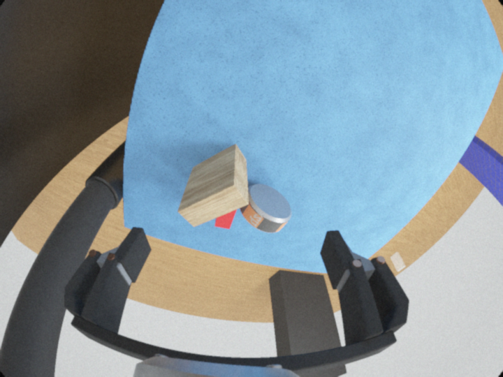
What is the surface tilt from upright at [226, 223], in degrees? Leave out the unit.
90
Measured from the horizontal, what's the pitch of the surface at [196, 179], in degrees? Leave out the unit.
90
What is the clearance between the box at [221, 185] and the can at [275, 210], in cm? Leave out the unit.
3.1
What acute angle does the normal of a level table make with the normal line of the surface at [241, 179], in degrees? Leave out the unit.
90
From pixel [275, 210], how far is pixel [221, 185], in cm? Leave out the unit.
10.9
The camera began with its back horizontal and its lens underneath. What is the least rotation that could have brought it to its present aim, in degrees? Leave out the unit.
38
